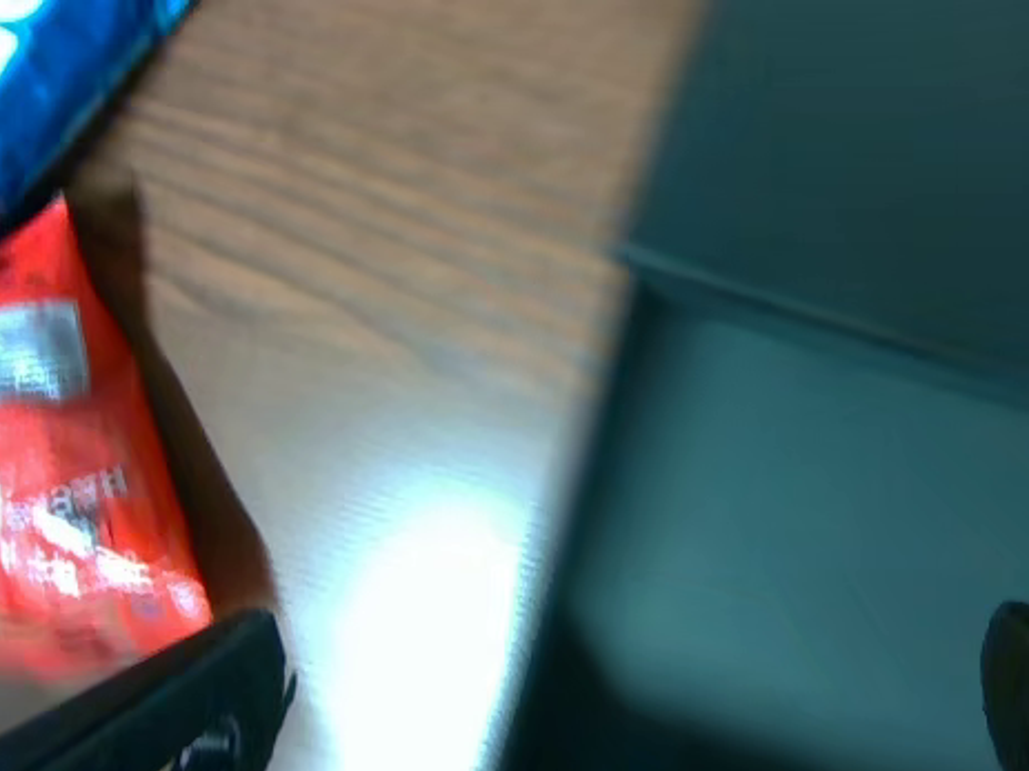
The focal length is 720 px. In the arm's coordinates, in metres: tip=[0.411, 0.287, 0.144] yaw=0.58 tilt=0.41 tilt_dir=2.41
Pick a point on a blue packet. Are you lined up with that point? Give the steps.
Blue packet: pixel (30, 63)
Going straight down, the gripper lands at: (675, 482)
Error right in the picture ≈ -0.196 m
Error up in the picture ≈ 0.132 m
Picture right, in the arm's axes = (cos(yaw), sin(yaw)) = (cos(0.58), sin(0.58)) = (0.836, 0.548)
Picture up, in the arm's axes = (-sin(yaw), cos(yaw)) = (-0.548, 0.836)
Move = error right × picture right + error up × picture up = -0.196 × (0.836, 0.548) + 0.132 × (-0.548, 0.836) = (-0.236, 0.003) m
Target = tip + move = (0.411, 0.287) + (-0.236, 0.003) = (0.175, 0.290) m
Length of the move = √((-0.236)² + 0.003²) = 0.236 m
Lined up (within 0.02 m)? 0.236 ≥ 0.02, so no
